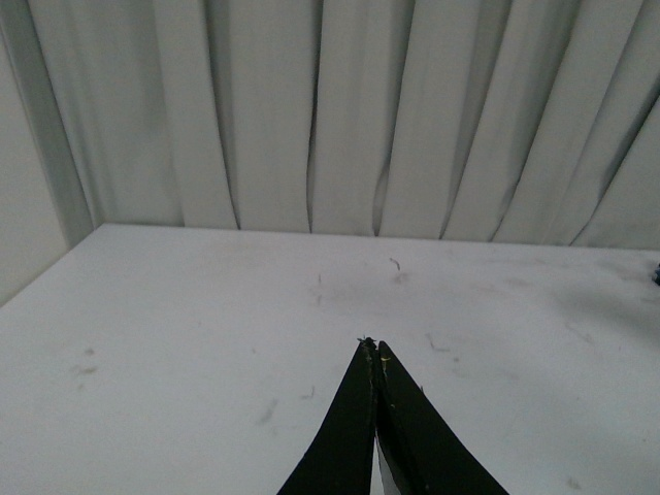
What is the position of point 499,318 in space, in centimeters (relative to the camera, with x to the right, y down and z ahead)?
(22.1, 8.4, 53.5)

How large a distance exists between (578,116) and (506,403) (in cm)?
40.1

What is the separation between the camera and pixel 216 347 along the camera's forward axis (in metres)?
0.468

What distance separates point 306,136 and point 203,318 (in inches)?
11.58

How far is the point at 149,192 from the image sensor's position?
2.227ft

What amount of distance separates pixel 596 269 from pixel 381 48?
47.8cm

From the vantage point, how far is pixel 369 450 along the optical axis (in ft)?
0.217

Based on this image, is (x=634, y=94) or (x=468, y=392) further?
(x=634, y=94)

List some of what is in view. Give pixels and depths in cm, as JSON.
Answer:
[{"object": "white table", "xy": [186, 339], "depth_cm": 47.7}]

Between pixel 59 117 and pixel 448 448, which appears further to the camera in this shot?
pixel 59 117

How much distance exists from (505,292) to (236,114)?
0.461m

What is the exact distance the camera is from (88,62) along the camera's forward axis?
1.818 ft

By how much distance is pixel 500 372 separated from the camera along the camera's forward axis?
451 mm

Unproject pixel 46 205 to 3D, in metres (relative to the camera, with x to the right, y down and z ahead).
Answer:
(-0.404, -0.068, 0.581)

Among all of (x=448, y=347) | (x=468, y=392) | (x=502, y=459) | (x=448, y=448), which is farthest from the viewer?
(x=448, y=347)

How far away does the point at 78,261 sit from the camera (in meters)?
0.614

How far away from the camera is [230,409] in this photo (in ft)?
1.290

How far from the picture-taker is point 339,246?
0.679 metres
